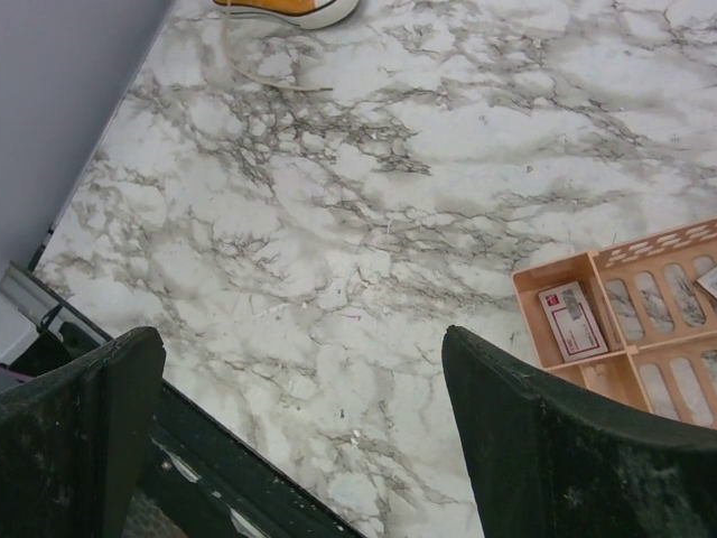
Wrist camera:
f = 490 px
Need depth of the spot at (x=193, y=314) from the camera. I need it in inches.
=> Around 24.9 in.
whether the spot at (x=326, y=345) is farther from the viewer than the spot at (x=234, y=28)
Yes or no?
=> no
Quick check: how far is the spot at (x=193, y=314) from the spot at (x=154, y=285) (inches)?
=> approx 3.4 in
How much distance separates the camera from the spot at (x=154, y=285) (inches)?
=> I'd say 26.3 in.
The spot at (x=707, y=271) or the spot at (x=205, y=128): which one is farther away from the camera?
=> The farther one is the spot at (x=205, y=128).
